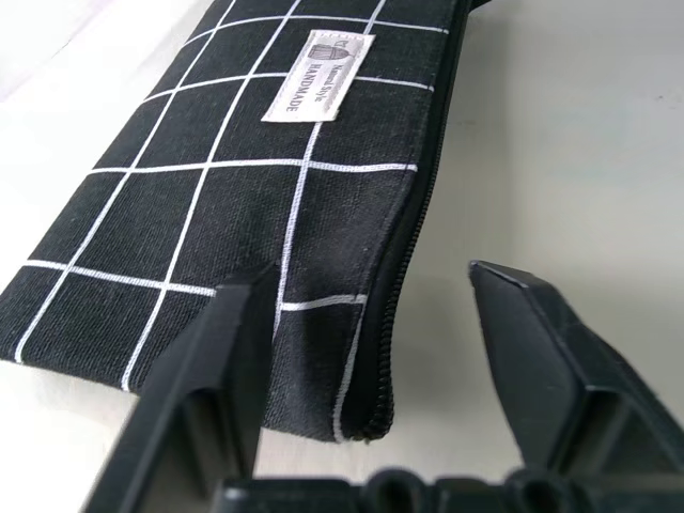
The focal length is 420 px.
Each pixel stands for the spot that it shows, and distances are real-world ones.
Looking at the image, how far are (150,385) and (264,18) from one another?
0.173 metres

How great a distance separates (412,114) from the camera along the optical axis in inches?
5.27

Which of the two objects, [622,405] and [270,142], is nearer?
[622,405]

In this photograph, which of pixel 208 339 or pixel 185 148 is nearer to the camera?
pixel 208 339

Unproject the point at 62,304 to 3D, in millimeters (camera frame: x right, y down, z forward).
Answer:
(-87, 14, 129)

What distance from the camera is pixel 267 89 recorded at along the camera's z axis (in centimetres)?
15.6

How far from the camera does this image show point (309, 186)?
0.128 meters

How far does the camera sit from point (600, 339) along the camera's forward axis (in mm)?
69

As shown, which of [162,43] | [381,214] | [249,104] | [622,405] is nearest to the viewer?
[622,405]

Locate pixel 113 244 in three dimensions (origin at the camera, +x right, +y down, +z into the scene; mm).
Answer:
(-75, -5, 137)

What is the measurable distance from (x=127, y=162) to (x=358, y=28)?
0.342 ft

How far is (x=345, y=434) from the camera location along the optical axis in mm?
93

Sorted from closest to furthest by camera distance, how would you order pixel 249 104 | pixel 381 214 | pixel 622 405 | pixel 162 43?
pixel 622 405, pixel 381 214, pixel 249 104, pixel 162 43

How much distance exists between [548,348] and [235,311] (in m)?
0.053

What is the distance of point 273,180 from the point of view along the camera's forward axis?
0.434 feet

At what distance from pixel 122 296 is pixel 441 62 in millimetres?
133

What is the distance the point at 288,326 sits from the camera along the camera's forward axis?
0.355 feet

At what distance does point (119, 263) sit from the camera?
133 mm

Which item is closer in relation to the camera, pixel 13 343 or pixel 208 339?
pixel 208 339

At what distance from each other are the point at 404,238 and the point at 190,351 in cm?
6.3

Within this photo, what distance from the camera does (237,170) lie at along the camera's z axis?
0.138 metres

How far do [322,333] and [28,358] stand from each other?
0.091 meters

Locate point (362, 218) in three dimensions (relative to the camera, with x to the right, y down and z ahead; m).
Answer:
(0.006, -0.011, 0.117)
